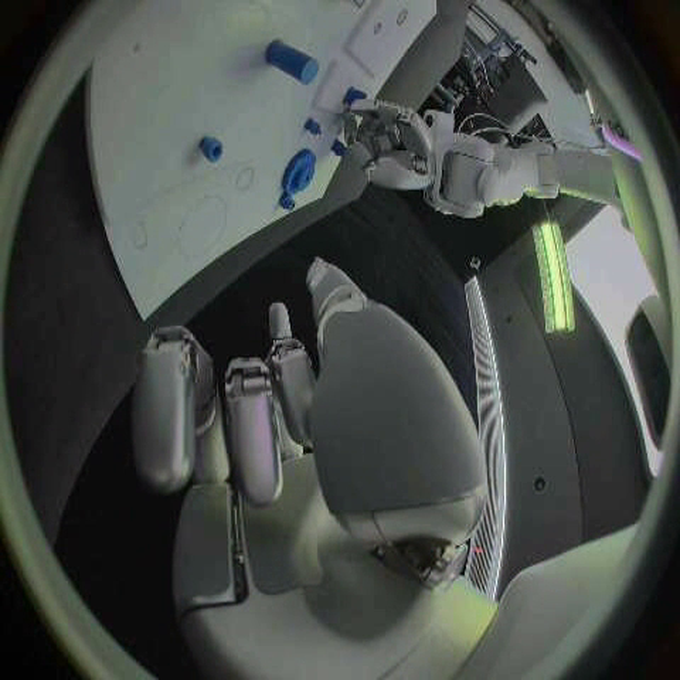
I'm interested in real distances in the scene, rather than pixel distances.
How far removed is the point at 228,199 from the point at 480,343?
89.46 inches

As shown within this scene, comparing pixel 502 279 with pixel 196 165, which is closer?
pixel 196 165

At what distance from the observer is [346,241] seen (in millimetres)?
1243

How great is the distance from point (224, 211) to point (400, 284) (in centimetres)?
141.6

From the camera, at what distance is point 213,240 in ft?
0.612

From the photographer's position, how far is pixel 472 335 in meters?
1.861

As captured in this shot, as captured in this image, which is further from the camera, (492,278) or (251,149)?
(492,278)

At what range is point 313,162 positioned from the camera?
9.24 inches

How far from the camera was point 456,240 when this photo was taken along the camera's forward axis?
2091 millimetres

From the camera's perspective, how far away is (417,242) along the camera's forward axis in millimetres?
1865

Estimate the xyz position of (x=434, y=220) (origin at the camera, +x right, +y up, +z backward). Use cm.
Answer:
(129.0, 124.1, -208.4)

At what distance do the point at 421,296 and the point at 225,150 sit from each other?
164.9 cm

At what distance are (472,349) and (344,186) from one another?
2.053m

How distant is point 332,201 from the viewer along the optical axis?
0.495m

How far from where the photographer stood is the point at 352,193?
0.601 metres

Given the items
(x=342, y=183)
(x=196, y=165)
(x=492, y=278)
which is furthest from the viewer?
(x=492, y=278)

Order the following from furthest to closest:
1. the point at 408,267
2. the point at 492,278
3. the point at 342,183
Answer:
the point at 492,278 > the point at 408,267 > the point at 342,183

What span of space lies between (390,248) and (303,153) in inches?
57.47

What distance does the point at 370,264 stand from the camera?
1.301m

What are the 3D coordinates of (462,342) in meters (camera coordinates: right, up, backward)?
(1.320, -0.018, -1.704)

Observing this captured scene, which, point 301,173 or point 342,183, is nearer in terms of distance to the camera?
point 301,173

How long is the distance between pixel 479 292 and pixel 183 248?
281.8cm

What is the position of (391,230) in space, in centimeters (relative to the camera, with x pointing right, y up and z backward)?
(54.3, 83.6, -165.0)
